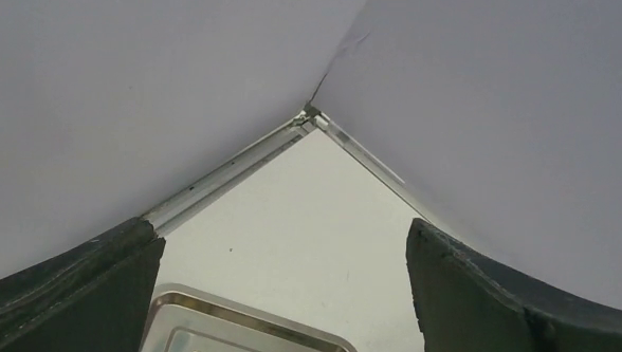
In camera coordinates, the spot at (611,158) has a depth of 57.0 cm.
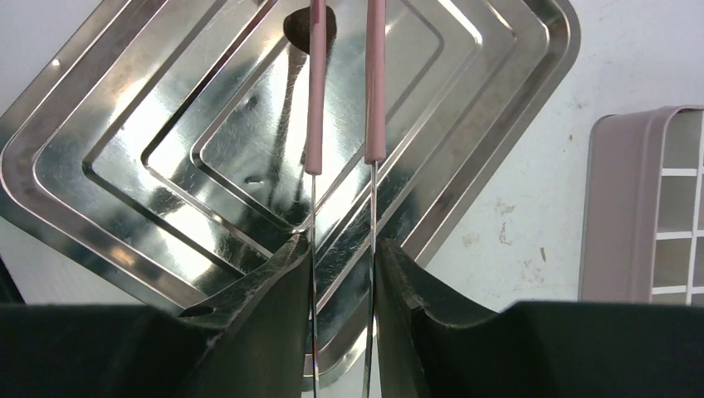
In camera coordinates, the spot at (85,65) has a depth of 20.9 cm.
